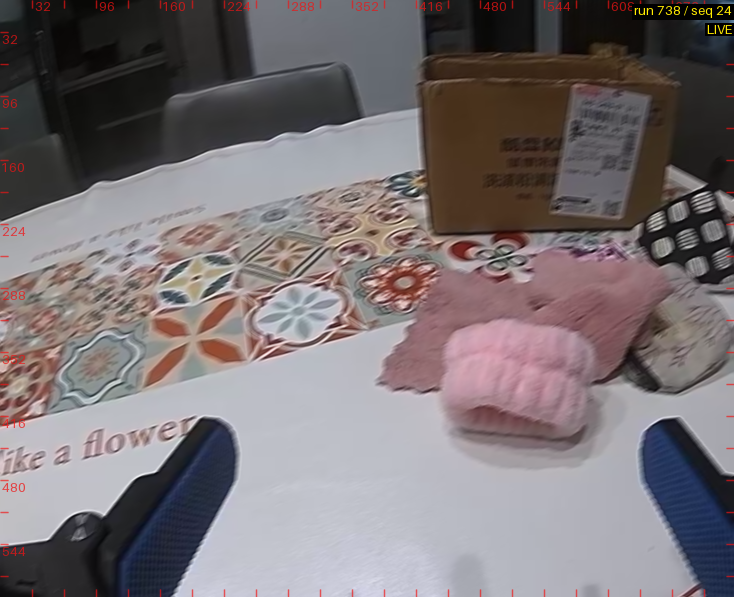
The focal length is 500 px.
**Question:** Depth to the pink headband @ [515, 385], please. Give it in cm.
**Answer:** 24.0 centimeters from the camera.

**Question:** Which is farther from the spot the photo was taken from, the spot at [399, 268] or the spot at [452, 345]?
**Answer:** The spot at [399, 268], I'd say.

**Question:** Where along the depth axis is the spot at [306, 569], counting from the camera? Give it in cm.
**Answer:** 22.1 centimeters, roughly.

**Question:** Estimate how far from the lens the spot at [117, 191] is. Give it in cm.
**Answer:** Looks like 73.6 centimeters.

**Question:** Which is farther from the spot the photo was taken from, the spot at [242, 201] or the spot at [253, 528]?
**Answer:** The spot at [242, 201], by depth.

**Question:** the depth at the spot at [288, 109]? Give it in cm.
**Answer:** Roughly 84.6 centimeters.

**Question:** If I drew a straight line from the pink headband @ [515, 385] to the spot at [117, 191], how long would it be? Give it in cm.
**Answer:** Estimated: 73.0 centimeters.

